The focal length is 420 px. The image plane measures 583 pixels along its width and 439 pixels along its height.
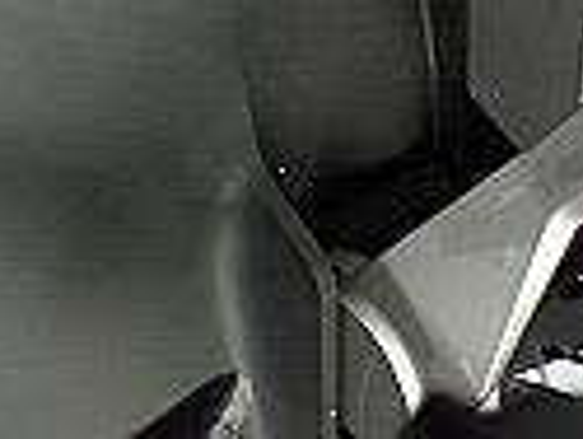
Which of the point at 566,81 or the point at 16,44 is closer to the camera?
the point at 16,44

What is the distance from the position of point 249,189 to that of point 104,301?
8.2 centimetres

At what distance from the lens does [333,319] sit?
8.07 inches

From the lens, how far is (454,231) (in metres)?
0.170

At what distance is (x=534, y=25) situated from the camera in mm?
355

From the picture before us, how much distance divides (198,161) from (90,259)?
62 mm

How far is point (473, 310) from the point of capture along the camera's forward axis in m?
0.174

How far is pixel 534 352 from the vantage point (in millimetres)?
175

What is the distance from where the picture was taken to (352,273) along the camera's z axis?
21.5 centimetres

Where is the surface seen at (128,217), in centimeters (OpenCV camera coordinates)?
(-6.9, -0.1, 17.8)

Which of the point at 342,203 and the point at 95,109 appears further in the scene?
the point at 342,203

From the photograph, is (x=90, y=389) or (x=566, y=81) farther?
(x=566, y=81)

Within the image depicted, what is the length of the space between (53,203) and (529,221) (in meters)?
0.176

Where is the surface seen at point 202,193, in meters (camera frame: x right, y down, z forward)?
(-0.041, -0.012, 0.195)

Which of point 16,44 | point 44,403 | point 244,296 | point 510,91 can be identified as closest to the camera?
point 16,44

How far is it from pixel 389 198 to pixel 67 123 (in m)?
0.194

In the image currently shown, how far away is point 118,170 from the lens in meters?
0.171

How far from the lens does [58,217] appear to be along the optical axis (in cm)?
16.1

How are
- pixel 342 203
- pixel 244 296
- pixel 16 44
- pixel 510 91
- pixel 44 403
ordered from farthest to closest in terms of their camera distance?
pixel 510 91 → pixel 342 203 → pixel 244 296 → pixel 44 403 → pixel 16 44

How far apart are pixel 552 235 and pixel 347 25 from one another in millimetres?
189

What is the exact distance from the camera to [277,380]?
9.30 inches

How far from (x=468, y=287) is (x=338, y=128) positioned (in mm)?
143

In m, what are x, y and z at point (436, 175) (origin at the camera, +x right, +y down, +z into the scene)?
(0.108, -0.033, 0.313)
